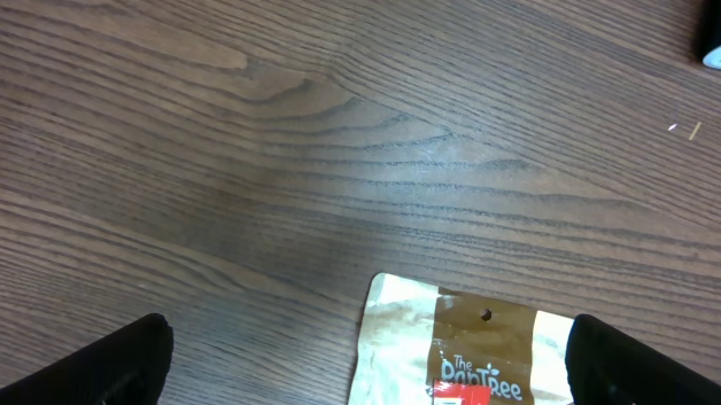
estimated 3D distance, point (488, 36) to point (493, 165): 8.3 cm
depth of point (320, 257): 24.0 cm
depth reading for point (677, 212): 25.5 cm
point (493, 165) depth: 24.4 cm
